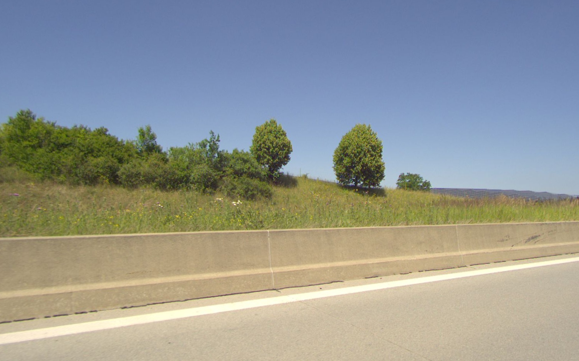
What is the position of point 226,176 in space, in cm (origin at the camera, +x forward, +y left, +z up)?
(3626, 606, 33)

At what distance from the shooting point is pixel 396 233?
7.85 m

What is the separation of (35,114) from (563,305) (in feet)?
120

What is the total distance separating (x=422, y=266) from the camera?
8042 millimetres

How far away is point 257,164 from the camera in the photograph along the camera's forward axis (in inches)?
1499

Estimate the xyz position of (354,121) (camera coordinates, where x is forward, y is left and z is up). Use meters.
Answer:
(46.74, -7.87, 6.94)

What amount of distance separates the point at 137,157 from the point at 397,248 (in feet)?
101

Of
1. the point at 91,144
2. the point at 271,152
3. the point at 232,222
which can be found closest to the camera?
the point at 232,222

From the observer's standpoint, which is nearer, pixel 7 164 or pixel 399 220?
pixel 399 220

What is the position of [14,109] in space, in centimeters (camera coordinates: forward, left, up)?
(3084, 2283, 570)

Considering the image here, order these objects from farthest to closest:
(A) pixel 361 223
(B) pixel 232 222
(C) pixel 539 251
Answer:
(C) pixel 539 251 > (A) pixel 361 223 > (B) pixel 232 222

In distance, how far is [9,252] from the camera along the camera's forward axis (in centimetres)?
434

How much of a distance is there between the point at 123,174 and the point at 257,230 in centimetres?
2771

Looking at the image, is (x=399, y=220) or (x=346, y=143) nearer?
(x=399, y=220)

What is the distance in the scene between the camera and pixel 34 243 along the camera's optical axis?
14.7 ft

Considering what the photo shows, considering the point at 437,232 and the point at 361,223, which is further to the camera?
the point at 437,232

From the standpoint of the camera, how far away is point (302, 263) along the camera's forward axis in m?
6.45

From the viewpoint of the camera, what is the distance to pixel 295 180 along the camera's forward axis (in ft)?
142

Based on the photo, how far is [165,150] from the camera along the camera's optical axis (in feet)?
121

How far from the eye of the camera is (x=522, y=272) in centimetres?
780

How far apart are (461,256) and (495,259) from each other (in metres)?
1.08

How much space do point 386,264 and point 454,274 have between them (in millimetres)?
1304

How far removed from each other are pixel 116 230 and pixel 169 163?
93.9ft
